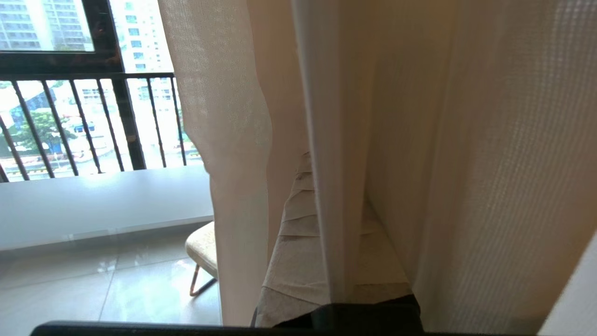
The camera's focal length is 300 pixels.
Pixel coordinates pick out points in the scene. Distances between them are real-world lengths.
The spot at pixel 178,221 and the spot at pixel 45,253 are 0.80 m apart.
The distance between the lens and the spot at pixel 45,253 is 1.85 m.
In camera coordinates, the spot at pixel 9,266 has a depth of 1.75 m.
